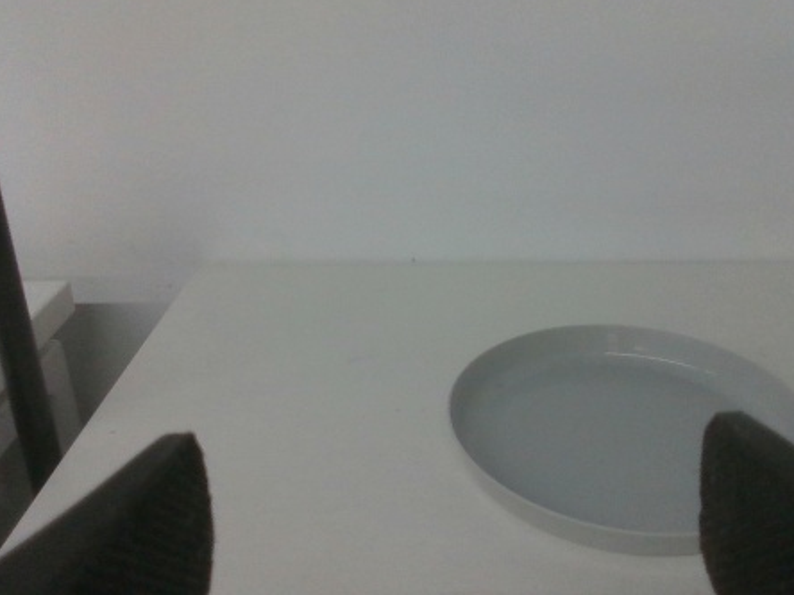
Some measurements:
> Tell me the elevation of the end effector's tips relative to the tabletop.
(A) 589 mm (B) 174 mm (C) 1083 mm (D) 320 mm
B
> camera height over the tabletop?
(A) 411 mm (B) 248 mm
B
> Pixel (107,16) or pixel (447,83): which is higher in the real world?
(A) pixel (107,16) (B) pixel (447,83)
A
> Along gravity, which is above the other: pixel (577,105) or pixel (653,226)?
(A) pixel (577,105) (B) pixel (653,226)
A
